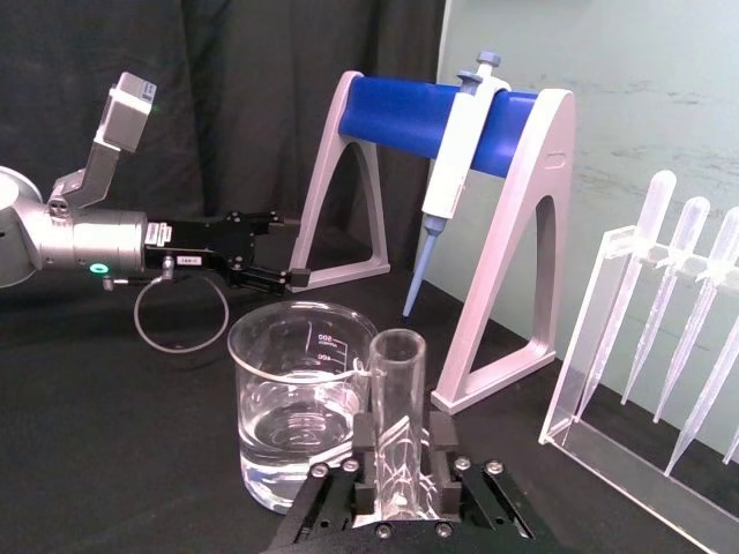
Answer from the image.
is the surface at <282, 453> nearer to camera compared to the surface at <654, 442>
Write 1 for yes and 0 for no. -> 1
How far is it from the surface at <282, 453> over to the surface at <654, 442>, in centimetres? Number only. -> 32.3
How far is the surface at <706, 493> from me, looking through this camera, in centimetres? Number only. -> 35.0
